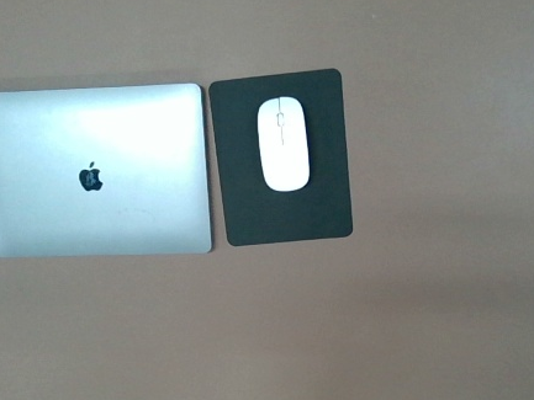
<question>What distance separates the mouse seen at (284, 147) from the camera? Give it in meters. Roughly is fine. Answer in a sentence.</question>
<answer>The camera is separated from the mouse seen at (284, 147) by 0.58 meters.</answer>
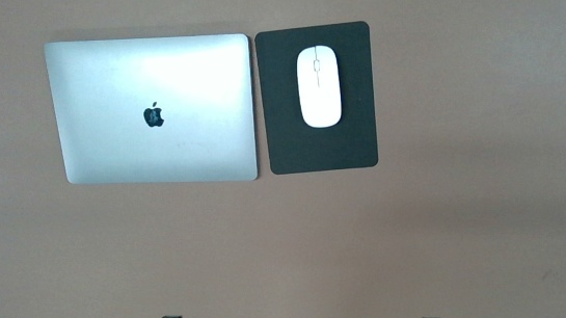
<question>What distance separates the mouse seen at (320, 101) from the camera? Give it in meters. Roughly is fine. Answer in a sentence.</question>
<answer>The camera is separated from the mouse seen at (320, 101) by 0.58 meters.</answer>
